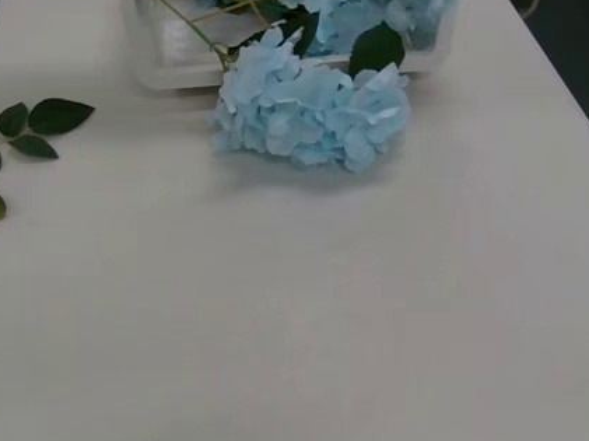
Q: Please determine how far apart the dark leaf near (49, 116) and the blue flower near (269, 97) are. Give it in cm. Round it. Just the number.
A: 27
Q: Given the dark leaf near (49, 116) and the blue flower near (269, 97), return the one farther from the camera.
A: dark leaf
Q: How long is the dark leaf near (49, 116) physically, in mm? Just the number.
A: 64
